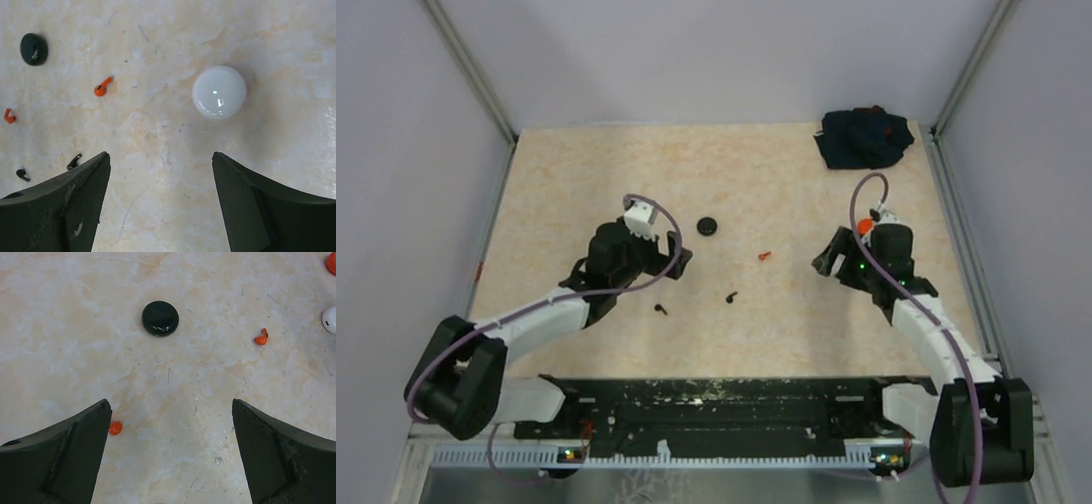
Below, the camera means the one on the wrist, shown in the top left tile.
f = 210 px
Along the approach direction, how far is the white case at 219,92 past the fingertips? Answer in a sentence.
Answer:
Ignoring sideways offset, the white case at 219,92 is ahead of the fingertips along the gripper's axis by 0.062 metres.
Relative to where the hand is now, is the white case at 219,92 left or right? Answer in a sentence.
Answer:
The side of the gripper that the white case at 219,92 is on is the right.
